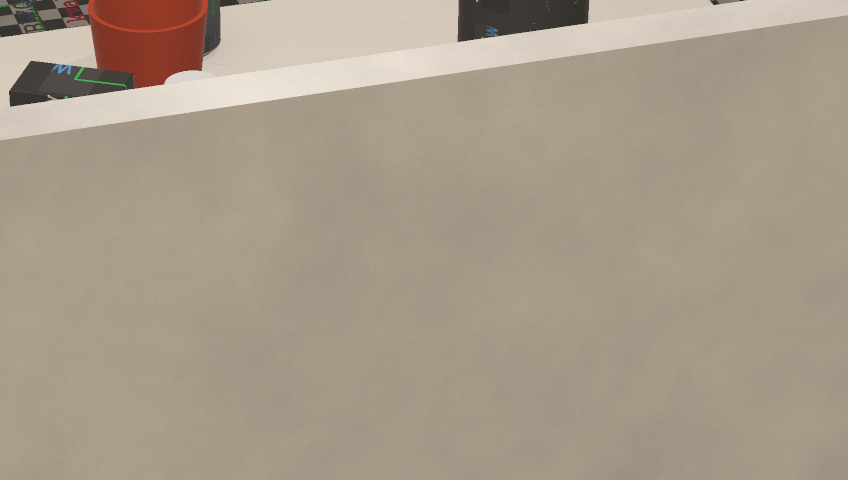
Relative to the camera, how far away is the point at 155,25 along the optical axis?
69.26 inches

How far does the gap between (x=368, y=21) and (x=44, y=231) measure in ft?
3.40

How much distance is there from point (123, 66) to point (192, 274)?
785mm

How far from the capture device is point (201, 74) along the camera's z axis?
1.57m

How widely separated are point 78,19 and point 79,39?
1894 mm

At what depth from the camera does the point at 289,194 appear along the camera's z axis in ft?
3.06

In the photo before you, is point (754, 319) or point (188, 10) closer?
point (754, 319)

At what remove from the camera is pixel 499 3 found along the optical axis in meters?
1.67

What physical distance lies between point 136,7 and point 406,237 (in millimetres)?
824

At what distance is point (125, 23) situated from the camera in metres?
1.75

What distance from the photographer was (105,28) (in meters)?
1.70

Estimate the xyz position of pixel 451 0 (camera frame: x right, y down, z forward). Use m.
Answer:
(0.018, -0.161, 1.962)

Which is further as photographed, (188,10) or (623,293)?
(188,10)

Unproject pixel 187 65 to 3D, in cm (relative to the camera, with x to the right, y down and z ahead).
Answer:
(-13.9, -10.2, 171.6)

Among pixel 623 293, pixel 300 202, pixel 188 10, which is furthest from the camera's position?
pixel 188 10

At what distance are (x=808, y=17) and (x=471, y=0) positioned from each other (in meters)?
0.72

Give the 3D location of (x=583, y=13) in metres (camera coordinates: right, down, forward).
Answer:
(0.092, -0.131, 1.692)

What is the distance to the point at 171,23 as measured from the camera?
5.763 feet

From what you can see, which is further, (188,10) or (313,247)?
(188,10)

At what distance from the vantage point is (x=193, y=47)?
1.71 metres

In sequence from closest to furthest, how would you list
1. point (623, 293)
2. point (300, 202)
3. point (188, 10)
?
point (300, 202)
point (623, 293)
point (188, 10)

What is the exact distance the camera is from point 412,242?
3.148 feet

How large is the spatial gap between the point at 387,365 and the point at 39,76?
0.72 meters
